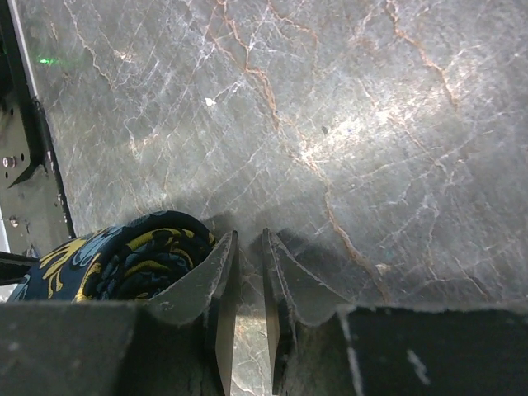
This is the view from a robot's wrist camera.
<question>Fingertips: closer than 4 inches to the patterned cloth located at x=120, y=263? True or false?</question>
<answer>true</answer>
